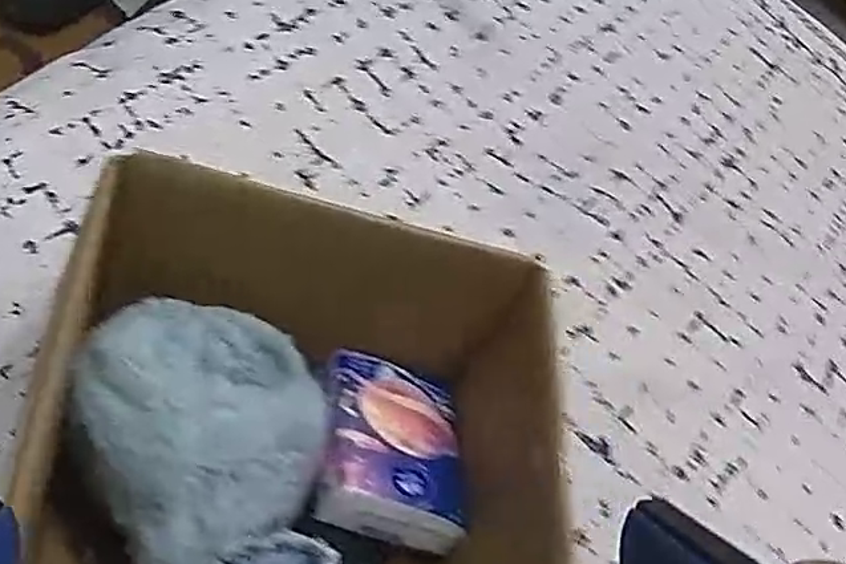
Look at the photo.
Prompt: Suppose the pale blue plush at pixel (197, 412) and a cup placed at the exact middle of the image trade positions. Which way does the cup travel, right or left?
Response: left

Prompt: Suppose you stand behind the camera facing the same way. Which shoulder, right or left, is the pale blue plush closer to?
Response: left

